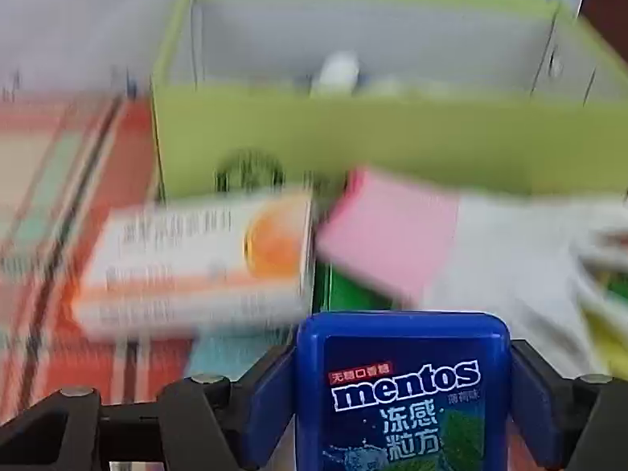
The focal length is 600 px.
the orange-white medicine box distance to camera:
25 centimetres
the pink cuff depth (from camera):
26 centimetres
the pink cuff width (real):
5 centimetres
